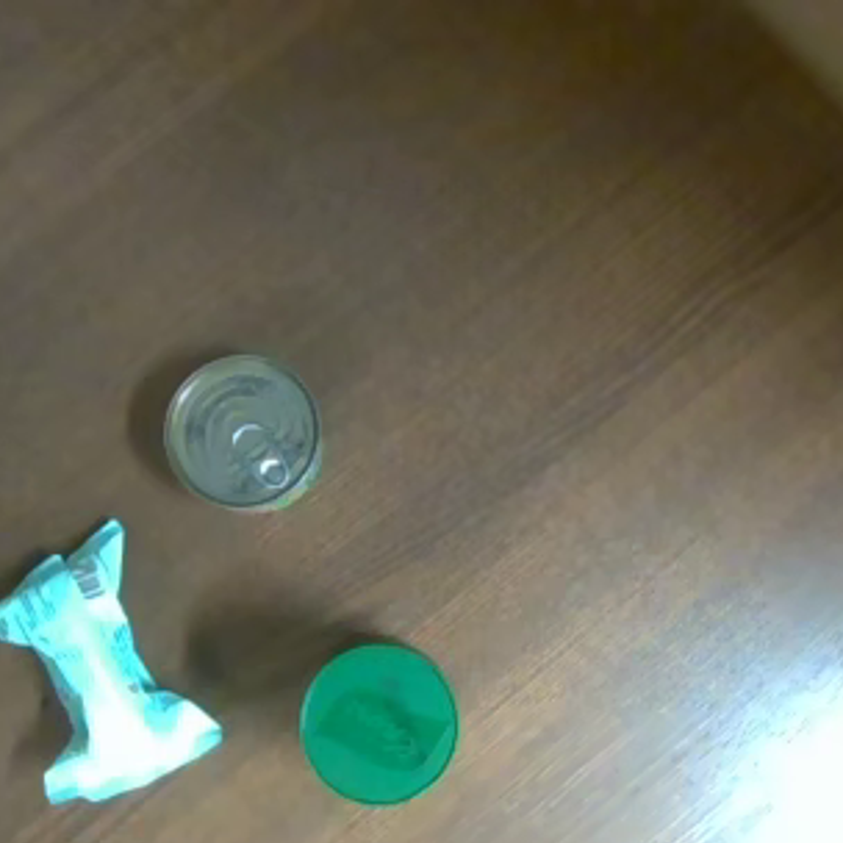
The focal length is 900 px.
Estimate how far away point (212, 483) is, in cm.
43.8
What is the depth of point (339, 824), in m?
0.444
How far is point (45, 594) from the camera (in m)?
0.419
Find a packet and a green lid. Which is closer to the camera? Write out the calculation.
Packet: pixel (142, 733), depth: about 41.2 cm
Green lid: pixel (375, 716), depth: about 37.1 cm
Comparison: 37.1 < 41.2
Closer: green lid
